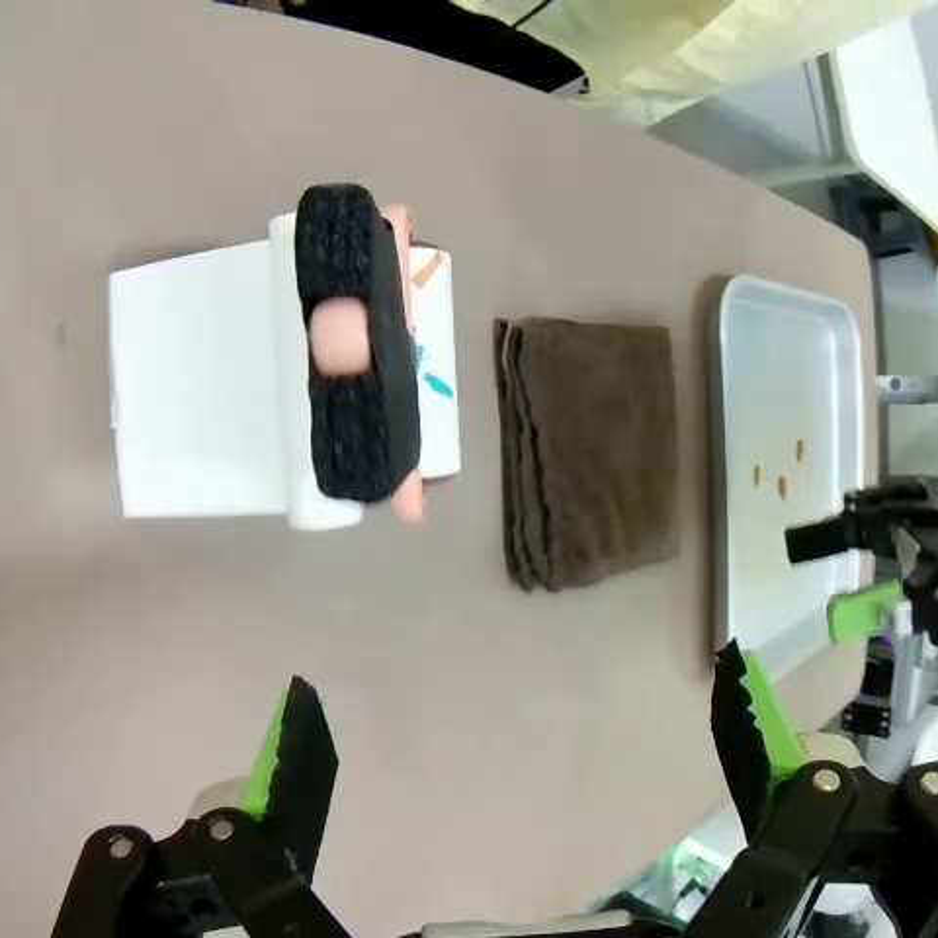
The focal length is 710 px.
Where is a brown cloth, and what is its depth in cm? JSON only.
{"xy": [587, 391], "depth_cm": 44.0}
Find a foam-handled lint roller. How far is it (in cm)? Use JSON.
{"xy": [352, 245], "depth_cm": 16.6}
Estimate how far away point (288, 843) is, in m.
0.105
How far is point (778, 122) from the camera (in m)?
2.050
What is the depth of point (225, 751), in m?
0.304
